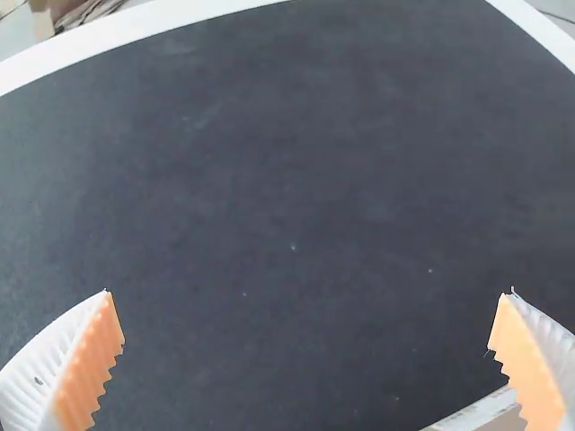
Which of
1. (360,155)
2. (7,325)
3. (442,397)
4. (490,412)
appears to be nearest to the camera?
(490,412)

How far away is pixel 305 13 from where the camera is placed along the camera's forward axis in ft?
2.275

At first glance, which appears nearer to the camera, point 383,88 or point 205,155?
point 205,155

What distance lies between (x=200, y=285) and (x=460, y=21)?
567 millimetres

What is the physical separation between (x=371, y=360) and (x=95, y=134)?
1.332ft

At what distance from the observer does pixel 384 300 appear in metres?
0.400

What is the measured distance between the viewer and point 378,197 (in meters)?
0.466

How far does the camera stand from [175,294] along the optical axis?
405 mm

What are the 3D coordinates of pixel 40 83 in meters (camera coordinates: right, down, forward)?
(-0.408, -0.215, 0.617)

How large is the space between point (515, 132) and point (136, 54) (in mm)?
524

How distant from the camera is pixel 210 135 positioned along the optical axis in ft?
1.719

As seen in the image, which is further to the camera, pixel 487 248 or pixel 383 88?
pixel 383 88

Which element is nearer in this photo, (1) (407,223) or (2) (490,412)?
(2) (490,412)

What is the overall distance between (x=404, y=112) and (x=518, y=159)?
0.142 metres

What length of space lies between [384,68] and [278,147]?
196 millimetres

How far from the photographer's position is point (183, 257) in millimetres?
428

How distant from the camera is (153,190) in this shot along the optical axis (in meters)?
0.476

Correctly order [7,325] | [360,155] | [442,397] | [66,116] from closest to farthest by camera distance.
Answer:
[442,397]
[7,325]
[360,155]
[66,116]

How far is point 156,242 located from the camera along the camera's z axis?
1.436 ft

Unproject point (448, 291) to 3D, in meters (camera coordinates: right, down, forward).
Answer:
(0.117, 0.056, 0.403)

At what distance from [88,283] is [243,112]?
0.260 m

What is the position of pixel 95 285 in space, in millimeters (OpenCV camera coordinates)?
(-194, 55, 408)

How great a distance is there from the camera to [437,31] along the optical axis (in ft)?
2.173
